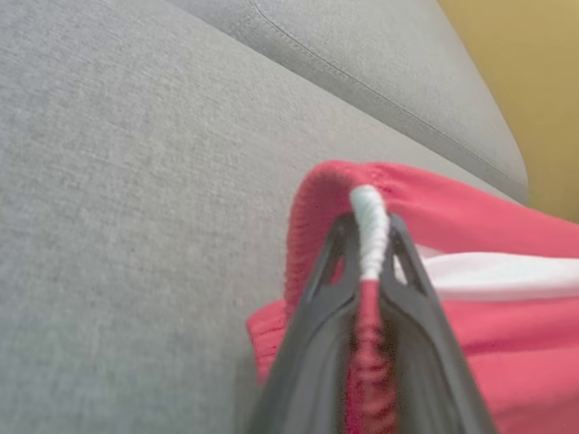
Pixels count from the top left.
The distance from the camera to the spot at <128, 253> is 16.0 centimeters.
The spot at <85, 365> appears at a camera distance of 13.5 centimeters.
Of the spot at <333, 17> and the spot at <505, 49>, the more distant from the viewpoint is the spot at <505, 49>.
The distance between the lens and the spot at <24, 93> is 17.7 centimeters.
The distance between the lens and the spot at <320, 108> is 32.0 centimeters.
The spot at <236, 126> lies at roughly 23.6 centimeters from the camera.
